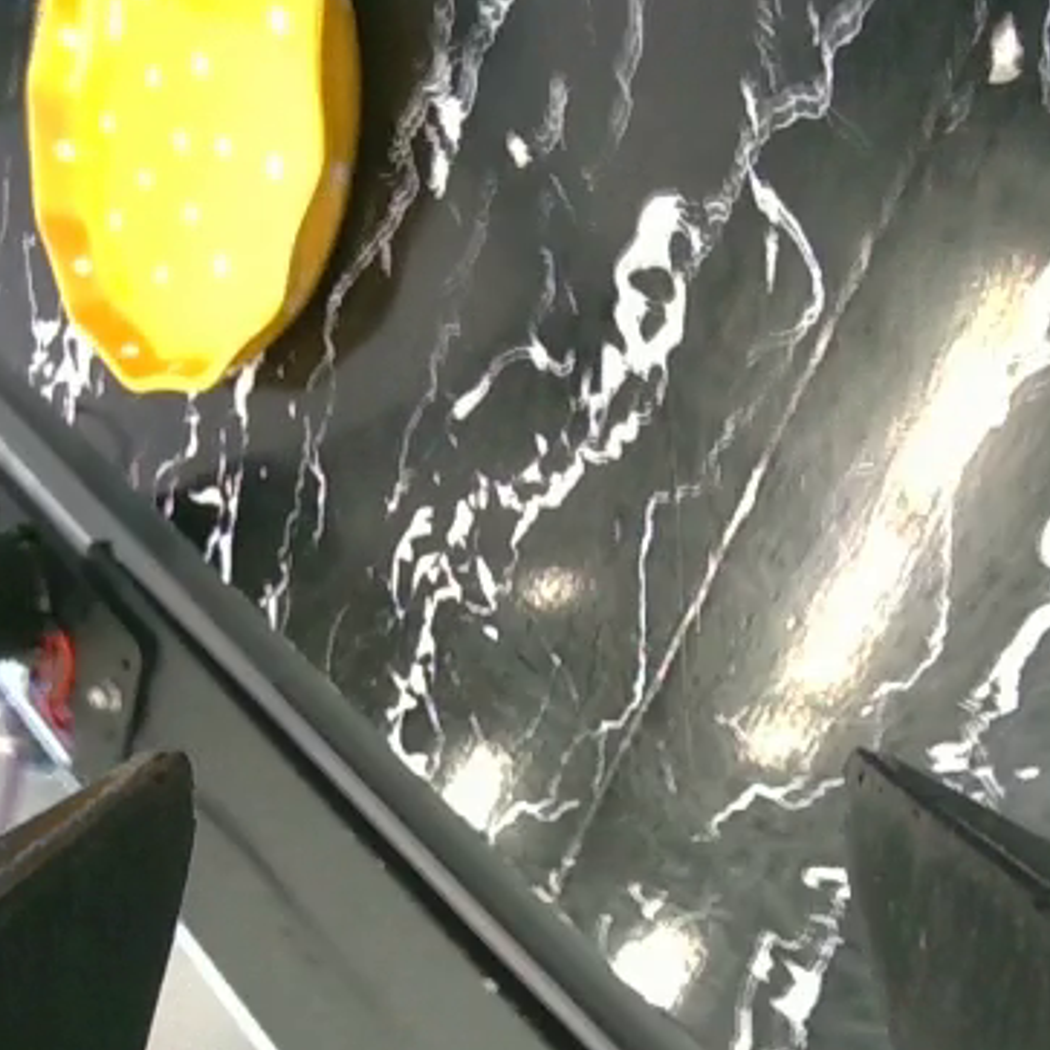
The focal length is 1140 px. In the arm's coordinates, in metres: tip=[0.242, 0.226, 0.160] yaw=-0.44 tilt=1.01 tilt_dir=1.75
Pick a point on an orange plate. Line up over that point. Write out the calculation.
Orange plate: pixel (198, 62)
Going straight down, the gripper lands at: (957, 653)
Offset right in the picture ≈ -0.282 m
Offset up in the picture ≈ 0.198 m
Picture right, in the arm's axes = (cos(yaw), sin(yaw)) = (cos(-0.44), sin(-0.44)) = (0.905, -0.426)
Picture up, in the arm's axes = (-sin(yaw), cos(yaw)) = (0.426, 0.905)
Move = offset right · picture right + offset up · picture up = -0.282 · (0.905, -0.426) + 0.198 · (0.426, 0.905) = (-0.171, 0.299) m
Target = tip + move = (0.242, 0.226) + (-0.171, 0.299) = (0.071, 0.525) m
Length of the move = √((-0.171)² + 0.299²) = 0.344 m
Lined up to begin with (within 0.02 m)? 0.344 ≥ 0.02, so no
